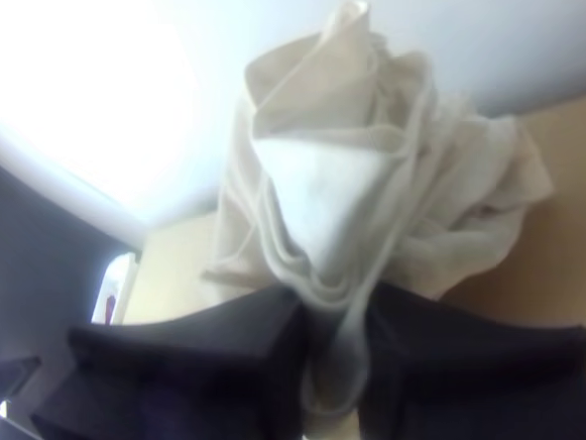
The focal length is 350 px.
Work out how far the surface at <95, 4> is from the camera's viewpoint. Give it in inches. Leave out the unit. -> 14.8
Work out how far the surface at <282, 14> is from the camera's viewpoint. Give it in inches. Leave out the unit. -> 13.9
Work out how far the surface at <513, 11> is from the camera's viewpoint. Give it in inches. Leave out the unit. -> 10.2
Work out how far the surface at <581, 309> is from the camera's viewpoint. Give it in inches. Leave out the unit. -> 6.6
